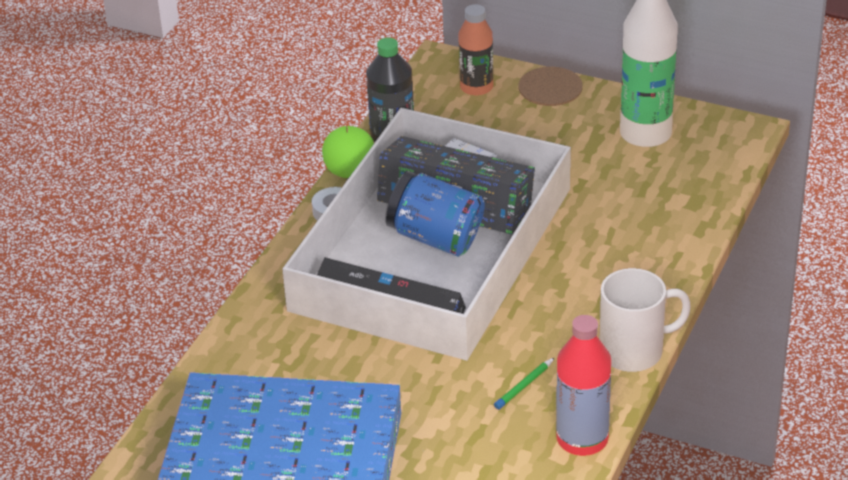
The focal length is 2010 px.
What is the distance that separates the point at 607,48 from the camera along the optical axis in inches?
123.47

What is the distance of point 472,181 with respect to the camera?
107.82 inches

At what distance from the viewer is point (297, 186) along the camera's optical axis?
4211 millimetres

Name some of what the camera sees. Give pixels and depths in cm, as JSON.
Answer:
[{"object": "coaster", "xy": [550, 86], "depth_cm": 303.8}, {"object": "bottle", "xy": [387, 86], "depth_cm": 287.3}]

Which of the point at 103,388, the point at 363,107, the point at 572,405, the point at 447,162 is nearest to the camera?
the point at 572,405

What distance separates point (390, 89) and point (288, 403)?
596 mm

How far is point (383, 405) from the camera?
2459 mm

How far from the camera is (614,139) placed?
9.639ft

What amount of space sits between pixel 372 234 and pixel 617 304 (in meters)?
0.39

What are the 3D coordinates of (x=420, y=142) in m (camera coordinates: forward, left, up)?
(2.824, 0.005, 0.137)

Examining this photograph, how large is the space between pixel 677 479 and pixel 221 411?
1298 millimetres

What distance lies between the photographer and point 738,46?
119.36 inches

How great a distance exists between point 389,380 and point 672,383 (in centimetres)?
107.6

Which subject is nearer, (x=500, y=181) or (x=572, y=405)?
(x=572, y=405)

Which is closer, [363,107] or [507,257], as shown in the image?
[507,257]

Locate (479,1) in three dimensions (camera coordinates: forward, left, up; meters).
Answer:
(3.184, -0.088, 0.379)

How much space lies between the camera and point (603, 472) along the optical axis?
7.974 ft

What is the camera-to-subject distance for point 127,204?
4.18 metres
